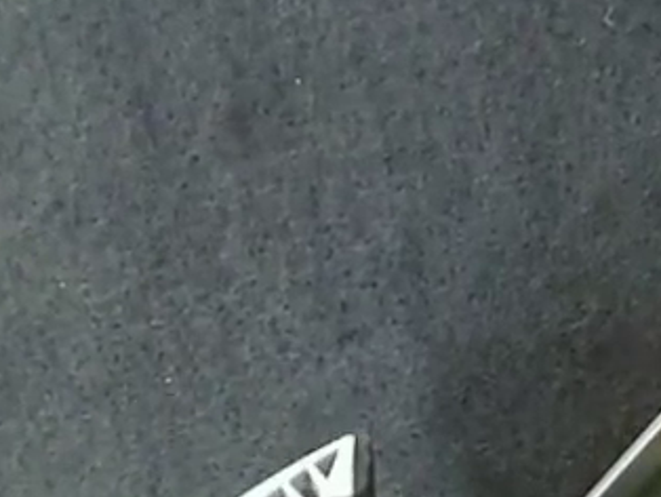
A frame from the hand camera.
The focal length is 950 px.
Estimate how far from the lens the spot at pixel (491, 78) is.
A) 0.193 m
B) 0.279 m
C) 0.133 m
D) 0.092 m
C
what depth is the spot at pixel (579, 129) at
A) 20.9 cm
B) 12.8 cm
B
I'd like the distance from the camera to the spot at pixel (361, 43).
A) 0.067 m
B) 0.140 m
B
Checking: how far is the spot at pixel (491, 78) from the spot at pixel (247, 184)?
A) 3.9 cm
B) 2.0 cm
A
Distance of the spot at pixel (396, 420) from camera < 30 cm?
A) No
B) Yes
B
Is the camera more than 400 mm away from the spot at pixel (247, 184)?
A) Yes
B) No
B
